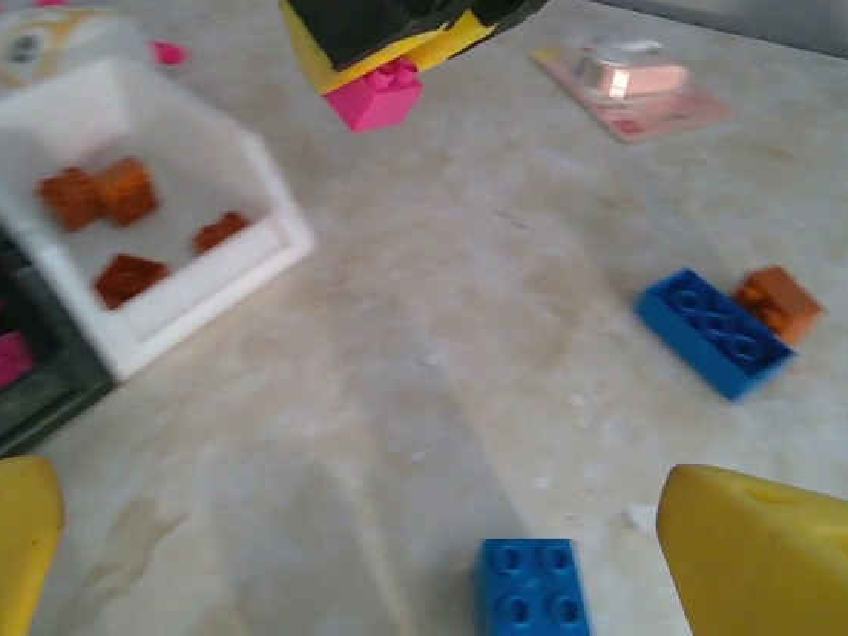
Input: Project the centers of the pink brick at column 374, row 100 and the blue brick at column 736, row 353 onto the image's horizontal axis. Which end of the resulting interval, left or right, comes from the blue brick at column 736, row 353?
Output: right
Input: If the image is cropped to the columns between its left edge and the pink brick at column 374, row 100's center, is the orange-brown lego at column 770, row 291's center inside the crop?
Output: no
